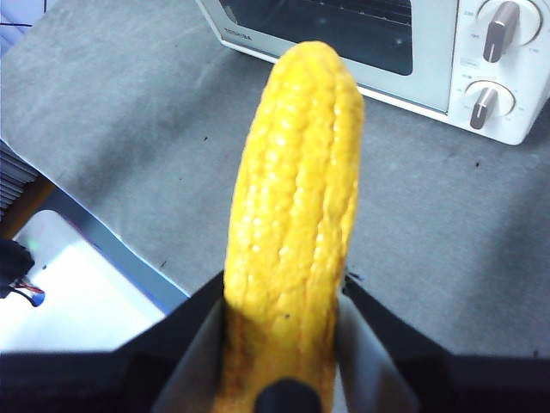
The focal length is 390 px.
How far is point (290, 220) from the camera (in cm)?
10.3
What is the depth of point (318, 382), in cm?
10.7
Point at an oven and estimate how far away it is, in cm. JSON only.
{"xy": [430, 59], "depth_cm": 30.3}
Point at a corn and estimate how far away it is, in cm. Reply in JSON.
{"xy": [297, 207], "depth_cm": 10.3}
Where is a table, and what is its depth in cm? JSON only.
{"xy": [129, 130], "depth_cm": 52.2}
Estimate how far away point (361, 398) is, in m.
0.099
